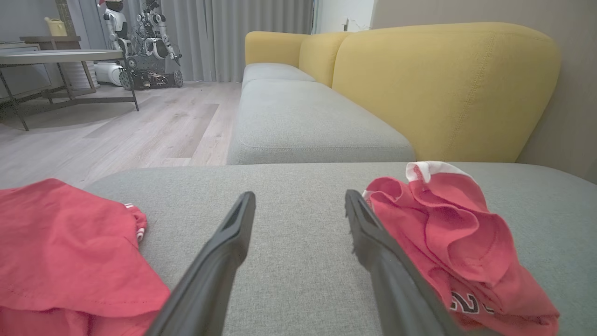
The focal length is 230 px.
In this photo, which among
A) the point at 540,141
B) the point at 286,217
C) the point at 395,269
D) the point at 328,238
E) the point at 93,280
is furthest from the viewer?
the point at 540,141

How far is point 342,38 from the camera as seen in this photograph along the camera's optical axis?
4.951 ft

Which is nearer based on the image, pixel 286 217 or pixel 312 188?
pixel 286 217

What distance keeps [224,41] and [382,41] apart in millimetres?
2960

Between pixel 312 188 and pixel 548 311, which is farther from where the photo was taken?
pixel 312 188

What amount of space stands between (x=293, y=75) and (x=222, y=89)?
4.871 feet

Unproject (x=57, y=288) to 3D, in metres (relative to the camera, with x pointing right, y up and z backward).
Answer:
(-0.196, -0.089, -0.172)

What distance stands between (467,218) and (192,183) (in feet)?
1.182

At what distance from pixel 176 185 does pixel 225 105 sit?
2090 millimetres

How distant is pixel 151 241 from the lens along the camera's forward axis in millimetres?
252

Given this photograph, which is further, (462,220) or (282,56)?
(282,56)

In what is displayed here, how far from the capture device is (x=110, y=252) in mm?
201

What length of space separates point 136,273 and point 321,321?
16.7 centimetres

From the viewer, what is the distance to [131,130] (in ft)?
5.001

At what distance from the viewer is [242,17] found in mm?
3087

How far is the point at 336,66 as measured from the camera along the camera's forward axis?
1484 mm

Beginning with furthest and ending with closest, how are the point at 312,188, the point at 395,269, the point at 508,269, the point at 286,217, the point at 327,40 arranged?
the point at 327,40 > the point at 312,188 > the point at 286,217 > the point at 508,269 > the point at 395,269

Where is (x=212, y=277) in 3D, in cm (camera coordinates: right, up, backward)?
(-2.5, -2.8, -6.5)

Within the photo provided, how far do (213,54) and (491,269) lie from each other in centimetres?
385.4

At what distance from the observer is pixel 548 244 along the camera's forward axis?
0.276m

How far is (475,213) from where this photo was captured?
0.176 meters

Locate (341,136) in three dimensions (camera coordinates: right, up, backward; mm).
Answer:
(125, 124, -668)

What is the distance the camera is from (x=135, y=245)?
22.8 cm
